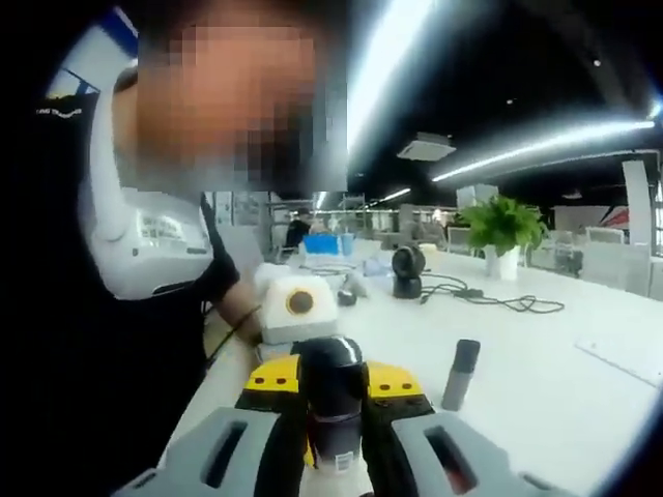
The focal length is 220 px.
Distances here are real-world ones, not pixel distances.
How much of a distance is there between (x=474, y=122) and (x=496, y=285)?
127.57 inches

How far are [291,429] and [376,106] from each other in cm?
336.1

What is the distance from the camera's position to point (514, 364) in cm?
21.2

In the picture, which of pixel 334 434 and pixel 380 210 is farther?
pixel 380 210

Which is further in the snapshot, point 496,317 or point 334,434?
point 496,317

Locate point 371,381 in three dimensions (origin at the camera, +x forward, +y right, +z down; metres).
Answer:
(0.081, 0.012, 0.053)

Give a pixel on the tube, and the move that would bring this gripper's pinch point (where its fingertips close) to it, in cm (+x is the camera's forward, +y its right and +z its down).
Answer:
(460, 374), offset (4.1, 10.4, 5.9)

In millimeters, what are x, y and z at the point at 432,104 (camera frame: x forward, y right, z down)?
(2301, 1247, -2101)

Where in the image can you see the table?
(538,383)

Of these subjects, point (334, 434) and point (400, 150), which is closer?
point (334, 434)

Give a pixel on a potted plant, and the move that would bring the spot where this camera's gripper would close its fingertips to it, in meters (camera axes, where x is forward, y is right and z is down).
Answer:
(502, 233), offset (0.484, 0.547, -0.135)

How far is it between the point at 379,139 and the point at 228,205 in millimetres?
2886

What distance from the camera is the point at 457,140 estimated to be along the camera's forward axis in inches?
124.49

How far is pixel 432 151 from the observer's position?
3552 millimetres

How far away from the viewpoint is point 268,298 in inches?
7.94

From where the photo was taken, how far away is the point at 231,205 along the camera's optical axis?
3.250 m

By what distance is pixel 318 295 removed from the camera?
217 mm

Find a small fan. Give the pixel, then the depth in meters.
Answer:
(407, 272), 0.568 meters

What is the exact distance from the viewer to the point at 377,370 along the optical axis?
9.1cm

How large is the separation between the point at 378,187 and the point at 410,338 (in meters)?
5.607

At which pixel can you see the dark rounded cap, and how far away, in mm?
(329,372), 91 mm

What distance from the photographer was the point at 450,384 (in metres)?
0.176

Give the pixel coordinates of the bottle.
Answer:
(335,456)
